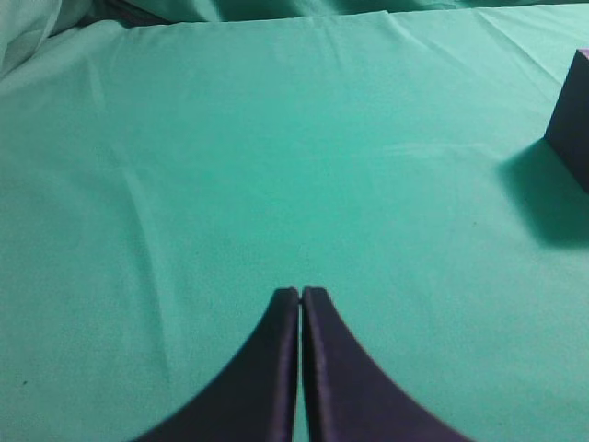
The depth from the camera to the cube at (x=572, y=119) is 35.4 centimeters.
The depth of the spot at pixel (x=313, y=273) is 29.6 centimeters.
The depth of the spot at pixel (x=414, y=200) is 34.2 centimeters.
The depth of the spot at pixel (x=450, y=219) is 32.6 centimeters.
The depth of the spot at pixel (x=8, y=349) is 26.8 centimeters.
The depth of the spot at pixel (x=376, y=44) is 53.6 centimeters.
